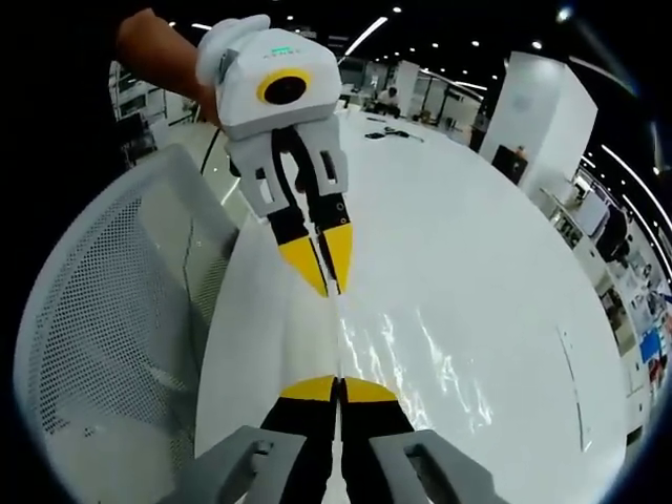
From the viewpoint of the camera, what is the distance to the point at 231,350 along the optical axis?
0.625 feet

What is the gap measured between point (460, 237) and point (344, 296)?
0.277 m

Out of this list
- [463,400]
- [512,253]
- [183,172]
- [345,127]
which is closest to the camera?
[463,400]

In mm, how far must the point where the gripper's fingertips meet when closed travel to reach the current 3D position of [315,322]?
105

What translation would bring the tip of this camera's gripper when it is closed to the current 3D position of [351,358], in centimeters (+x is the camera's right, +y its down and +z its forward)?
(0.3, 3.2, 7.9)

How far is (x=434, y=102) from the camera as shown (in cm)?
384.8

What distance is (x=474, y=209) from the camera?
0.480m

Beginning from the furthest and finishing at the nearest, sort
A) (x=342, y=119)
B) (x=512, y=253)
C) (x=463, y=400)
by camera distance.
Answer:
(x=342, y=119) → (x=512, y=253) → (x=463, y=400)

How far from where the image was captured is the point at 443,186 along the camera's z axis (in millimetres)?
534

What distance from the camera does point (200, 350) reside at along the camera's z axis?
0.197 metres

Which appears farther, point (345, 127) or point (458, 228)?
point (345, 127)

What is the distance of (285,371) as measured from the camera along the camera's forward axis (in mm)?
188

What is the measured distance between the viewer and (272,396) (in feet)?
0.557

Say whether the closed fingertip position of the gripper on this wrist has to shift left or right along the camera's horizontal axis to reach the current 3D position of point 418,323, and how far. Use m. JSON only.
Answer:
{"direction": "right", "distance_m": 0.084}

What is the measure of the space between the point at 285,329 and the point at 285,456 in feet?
0.579

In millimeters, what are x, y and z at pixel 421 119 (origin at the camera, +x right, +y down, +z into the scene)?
(2086, -3719, 4246)

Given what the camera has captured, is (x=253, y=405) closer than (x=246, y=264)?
Yes

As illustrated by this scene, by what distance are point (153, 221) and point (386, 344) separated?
0.954 feet

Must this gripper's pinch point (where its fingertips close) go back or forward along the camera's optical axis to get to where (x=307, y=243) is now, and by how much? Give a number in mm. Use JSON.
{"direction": "forward", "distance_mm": 22}

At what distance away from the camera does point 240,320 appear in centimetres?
21.3

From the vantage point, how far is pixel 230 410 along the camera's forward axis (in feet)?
0.500

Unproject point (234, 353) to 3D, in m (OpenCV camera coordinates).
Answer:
(-0.100, 0.081, 0.189)

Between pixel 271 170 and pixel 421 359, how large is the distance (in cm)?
22.6

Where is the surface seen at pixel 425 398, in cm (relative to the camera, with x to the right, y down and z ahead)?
(9.0, 13.1, 18.5)

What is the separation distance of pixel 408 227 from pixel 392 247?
7.2 cm

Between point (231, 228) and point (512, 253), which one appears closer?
point (231, 228)

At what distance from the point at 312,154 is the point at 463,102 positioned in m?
5.956
